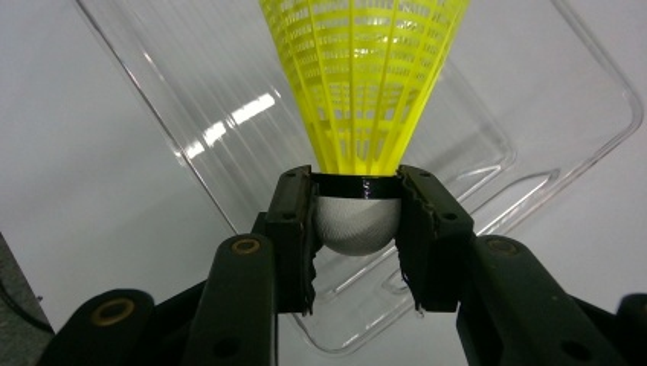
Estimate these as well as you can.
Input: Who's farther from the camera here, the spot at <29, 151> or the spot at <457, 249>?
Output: spot at <29, 151>
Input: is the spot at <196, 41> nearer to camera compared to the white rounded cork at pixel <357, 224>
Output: No.
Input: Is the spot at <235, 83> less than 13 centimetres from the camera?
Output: No.
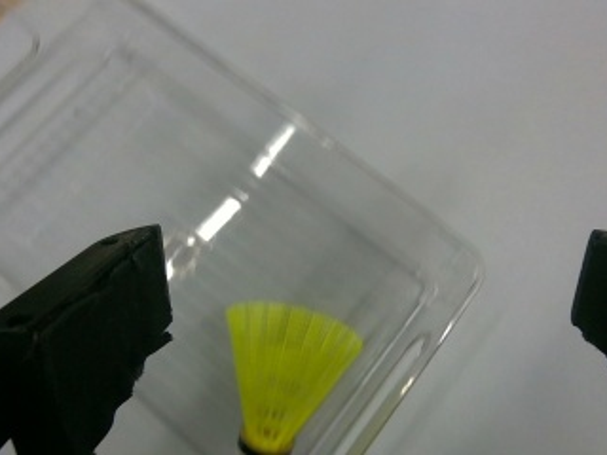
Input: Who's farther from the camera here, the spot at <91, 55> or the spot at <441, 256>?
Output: spot at <91, 55>
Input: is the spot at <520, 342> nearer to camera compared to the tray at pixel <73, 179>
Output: Yes.
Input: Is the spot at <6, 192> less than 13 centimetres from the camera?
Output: No.
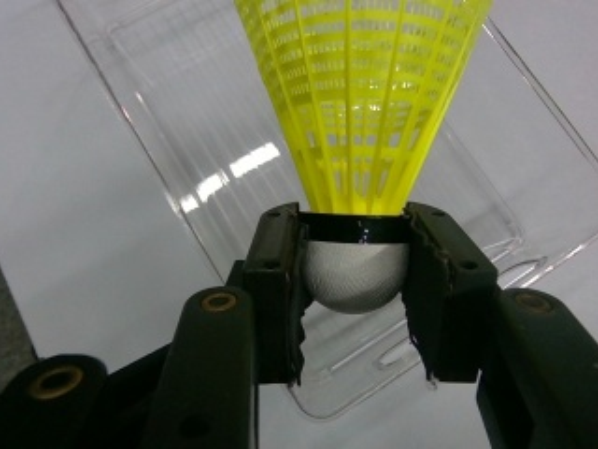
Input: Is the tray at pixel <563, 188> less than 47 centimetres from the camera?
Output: Yes.
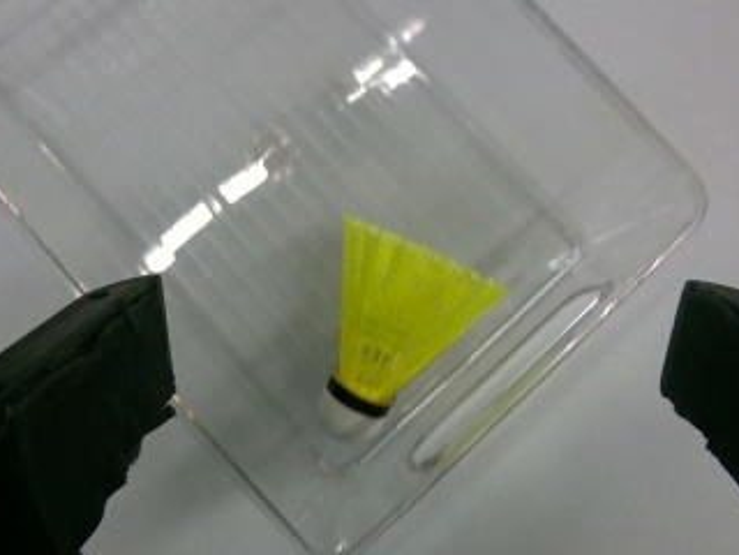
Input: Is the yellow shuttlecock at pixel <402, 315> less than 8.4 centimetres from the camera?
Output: No.
